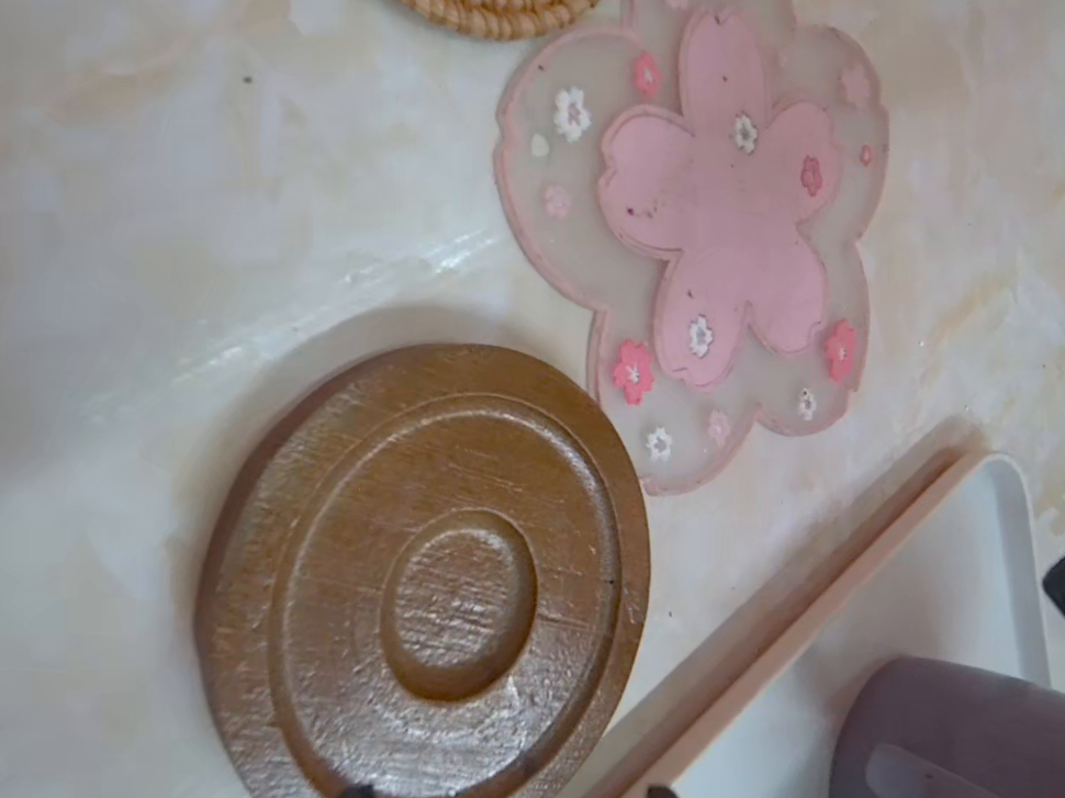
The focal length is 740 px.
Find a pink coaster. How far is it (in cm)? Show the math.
Position in the image: (694, 127)
Edge pixels: (623, 5), (826, 425)
Size in the image = √((826 - 623)² + (425 - 5)²) = 466 px
Physical size ≈ 13.9 cm
Depth = focal length × physical size / size in the image = 740 × 13.9 / 466 = 22.1 cm
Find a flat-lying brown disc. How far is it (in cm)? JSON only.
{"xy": [424, 575], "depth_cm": 16.5}
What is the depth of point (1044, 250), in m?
0.325
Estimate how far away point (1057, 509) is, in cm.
35.2
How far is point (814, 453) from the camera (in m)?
0.247
